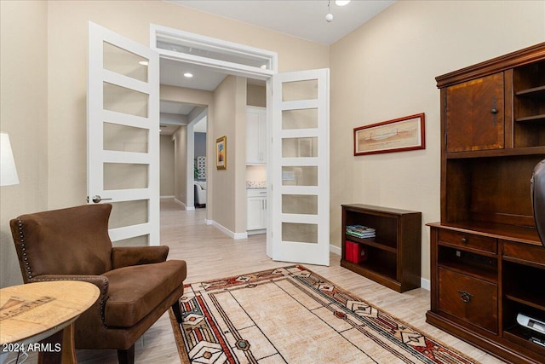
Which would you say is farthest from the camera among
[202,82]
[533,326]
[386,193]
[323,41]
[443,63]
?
[202,82]

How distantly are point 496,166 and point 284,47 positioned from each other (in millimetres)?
2888

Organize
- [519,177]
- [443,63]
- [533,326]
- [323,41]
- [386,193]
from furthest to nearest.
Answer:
[323,41]
[386,193]
[443,63]
[519,177]
[533,326]

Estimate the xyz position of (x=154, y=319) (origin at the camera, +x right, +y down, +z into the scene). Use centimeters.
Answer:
(-73, 85, 166)

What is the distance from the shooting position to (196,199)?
968 cm

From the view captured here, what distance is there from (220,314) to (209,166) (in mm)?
4445

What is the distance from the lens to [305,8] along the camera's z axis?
10.4 ft

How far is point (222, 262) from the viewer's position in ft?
11.6

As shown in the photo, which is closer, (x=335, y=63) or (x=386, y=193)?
(x=386, y=193)

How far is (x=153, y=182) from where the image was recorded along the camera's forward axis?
9.02 ft

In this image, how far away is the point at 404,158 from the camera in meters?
2.93

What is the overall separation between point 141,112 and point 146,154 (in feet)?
1.38

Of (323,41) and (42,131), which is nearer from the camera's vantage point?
(42,131)

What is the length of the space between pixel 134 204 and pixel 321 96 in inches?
98.4

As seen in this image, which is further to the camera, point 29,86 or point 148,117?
point 148,117

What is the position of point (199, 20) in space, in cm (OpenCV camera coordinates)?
(-87, -192, 319)

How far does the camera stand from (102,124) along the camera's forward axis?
7.61ft

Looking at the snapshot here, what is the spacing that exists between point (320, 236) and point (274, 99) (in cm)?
191

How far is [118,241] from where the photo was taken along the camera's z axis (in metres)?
2.56

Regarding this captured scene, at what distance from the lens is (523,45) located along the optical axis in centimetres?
203

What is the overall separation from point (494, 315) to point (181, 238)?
4411 millimetres

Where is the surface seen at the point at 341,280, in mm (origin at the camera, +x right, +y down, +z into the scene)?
(764, 1078, 2949)

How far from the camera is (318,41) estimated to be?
396 cm
